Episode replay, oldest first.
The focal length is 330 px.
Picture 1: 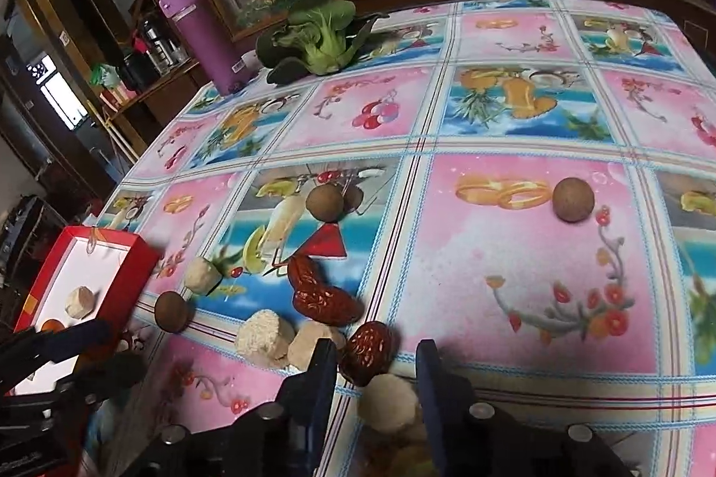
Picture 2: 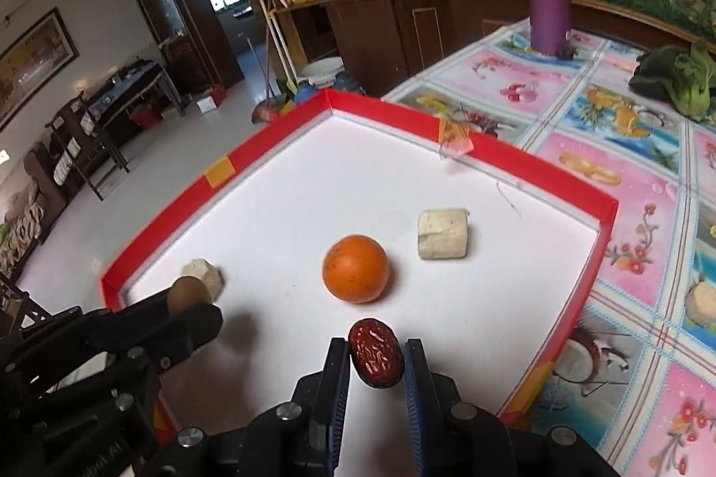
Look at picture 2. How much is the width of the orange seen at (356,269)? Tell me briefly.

3.3 centimeters wide.

